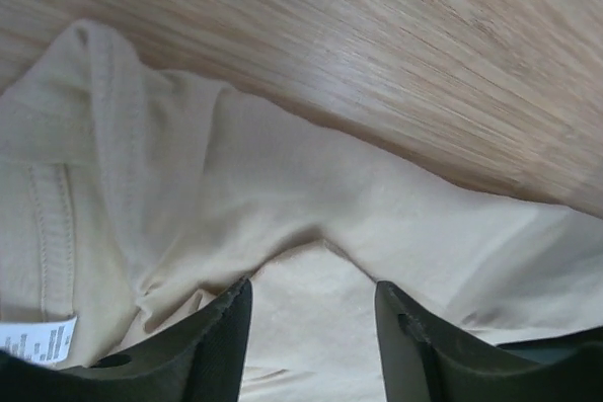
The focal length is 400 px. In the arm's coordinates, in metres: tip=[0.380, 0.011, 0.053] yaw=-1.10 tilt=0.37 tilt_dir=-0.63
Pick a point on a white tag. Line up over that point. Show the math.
White tag: pixel (39, 339)
Going straight down, the gripper lands at: (296, 240)
Offset right in the picture ≈ -0.110 m
Offset up in the picture ≈ -0.027 m
Picture right, in the arm's axes = (cos(yaw), sin(yaw)) = (cos(-1.10), sin(-1.10)) = (0.454, -0.891)
Picture up, in the arm's axes = (-sin(yaw), cos(yaw)) = (0.891, 0.454)
Move = offset right * picture right + offset up * picture up = -0.110 * (0.454, -0.891) + (-0.027) * (0.891, 0.454) = (-0.074, 0.086) m
Target = tip + move = (0.380, 0.011) + (-0.074, 0.086) = (0.306, 0.097) m
Length of the move = sqrt((-0.074)^2 + 0.086^2) = 0.113 m
Lined up before the move (within 0.02 m)? 0.113 >= 0.02, so no
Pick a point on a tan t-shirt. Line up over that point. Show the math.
Tan t-shirt: pixel (304, 192)
Going straight down, the gripper lands at: (296, 240)
Offset right in the picture ≈ 0.003 m
Offset up in the picture ≈ 0.025 m
Picture right, in the arm's axes = (cos(yaw), sin(yaw)) = (cos(-1.10), sin(-1.10)) = (0.454, -0.891)
Picture up, in the arm's axes = (-sin(yaw), cos(yaw)) = (0.891, 0.454)
Move = offset right * picture right + offset up * picture up = 0.003 * (0.454, -0.891) + 0.025 * (0.891, 0.454) = (0.024, 0.009) m
Target = tip + move = (0.380, 0.011) + (0.024, 0.009) = (0.404, 0.020) m
Length of the move = sqrt(0.024^2 + 0.009^2) = 0.026 m
Lined up before the move (within 0.02 m)? 0.026 >= 0.02, so no
